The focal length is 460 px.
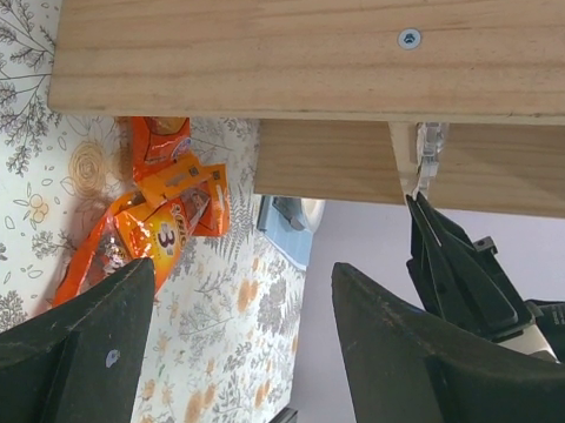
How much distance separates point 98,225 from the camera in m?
0.30

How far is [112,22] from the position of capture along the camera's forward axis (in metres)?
0.27

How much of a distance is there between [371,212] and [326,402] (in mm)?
424

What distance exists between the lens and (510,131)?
0.54m

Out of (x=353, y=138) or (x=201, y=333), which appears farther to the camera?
(x=353, y=138)

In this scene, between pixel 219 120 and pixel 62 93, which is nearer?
pixel 62 93

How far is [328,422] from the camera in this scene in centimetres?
99.8

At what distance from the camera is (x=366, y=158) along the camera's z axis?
1.975 ft

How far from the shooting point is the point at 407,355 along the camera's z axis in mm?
82

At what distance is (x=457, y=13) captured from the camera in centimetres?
21.3

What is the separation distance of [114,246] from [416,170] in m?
0.22

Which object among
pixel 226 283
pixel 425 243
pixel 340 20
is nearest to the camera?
pixel 340 20

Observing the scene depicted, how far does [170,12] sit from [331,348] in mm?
867

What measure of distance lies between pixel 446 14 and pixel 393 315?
0.553 ft

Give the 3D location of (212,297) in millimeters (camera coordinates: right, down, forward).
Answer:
(-82, 101, 535)

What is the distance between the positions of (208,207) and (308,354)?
67.1cm

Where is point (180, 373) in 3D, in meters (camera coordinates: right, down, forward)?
(-0.107, 0.169, 0.474)

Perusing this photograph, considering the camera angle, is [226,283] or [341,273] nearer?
[341,273]

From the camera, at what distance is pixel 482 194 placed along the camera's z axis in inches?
21.40

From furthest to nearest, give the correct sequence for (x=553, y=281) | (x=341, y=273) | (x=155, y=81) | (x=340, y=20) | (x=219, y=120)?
(x=553, y=281) > (x=219, y=120) > (x=155, y=81) > (x=340, y=20) > (x=341, y=273)

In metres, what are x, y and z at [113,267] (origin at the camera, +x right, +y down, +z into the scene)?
(-0.113, 0.038, 0.302)

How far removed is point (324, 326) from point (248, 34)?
84.8cm

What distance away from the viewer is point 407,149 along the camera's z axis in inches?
11.15
